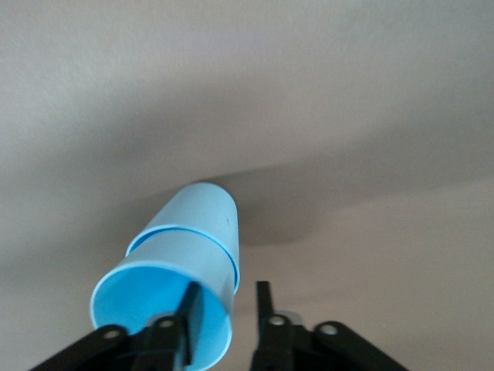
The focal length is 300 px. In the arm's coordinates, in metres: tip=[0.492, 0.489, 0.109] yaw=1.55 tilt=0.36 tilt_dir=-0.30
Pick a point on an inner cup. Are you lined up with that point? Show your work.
Inner cup: pixel (166, 297)
Going straight down, the gripper lands at: (229, 295)
Offset right in the image ≈ -0.046 m
Offset up in the image ≈ -0.024 m
Image right, in the arm's axes = (cos(yaw), sin(yaw)) = (cos(1.55), sin(1.55)) = (0.021, 1.000)
Image up, in the arm's axes = (-sin(yaw), cos(yaw)) = (-1.000, 0.021)
Move = offset right × image right + offset up × image up = -0.046 × (0.021, 1.000) + (-0.024) × (-1.000, 0.021) = (0.023, -0.047) m
New position = tip + move = (0.492, 0.489) + (0.023, -0.047) = (0.515, 0.442) m
Length of the move = √(0.023² + (-0.047)²) = 0.052 m
Lined up (within 0.02 m)? 0.052 ≥ 0.02, so no
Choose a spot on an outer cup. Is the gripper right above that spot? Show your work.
Outer cup: pixel (207, 212)
Going straight down, the gripper lands at: (229, 295)
Offset right in the image ≈ -0.021 m
Offset up in the image ≈ 0.022 m
Image right, in the arm's axes = (cos(yaw), sin(yaw)) = (cos(1.55), sin(1.55)) = (0.021, 1.000)
Image up, in the arm's axes = (-sin(yaw), cos(yaw)) = (-1.000, 0.021)
Move = offset right × image right + offset up × image up = -0.021 × (0.021, 1.000) + 0.022 × (-1.000, 0.021) = (-0.022, -0.021) m
New position = tip + move = (0.492, 0.489) + (-0.022, -0.021) = (0.470, 0.468) m
Length of the move = √((-0.022)² + (-0.021)²) = 0.030 m
Lined up (within 0.02 m)? 0.030 ≥ 0.02, so no
